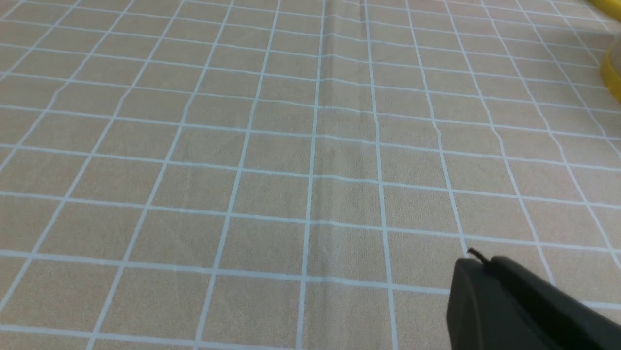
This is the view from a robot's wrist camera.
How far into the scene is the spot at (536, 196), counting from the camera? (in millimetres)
About 305 mm.

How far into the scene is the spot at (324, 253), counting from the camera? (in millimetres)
About 252 mm.

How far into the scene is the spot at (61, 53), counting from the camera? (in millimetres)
About 364 mm.

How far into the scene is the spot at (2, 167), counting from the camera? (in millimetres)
About 273 mm.

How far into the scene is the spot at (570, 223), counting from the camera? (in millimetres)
About 290 mm.

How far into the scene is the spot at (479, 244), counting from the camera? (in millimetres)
About 269 mm.

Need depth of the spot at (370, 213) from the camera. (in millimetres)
About 277 mm.

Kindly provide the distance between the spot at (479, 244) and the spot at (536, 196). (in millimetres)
About 70 mm.

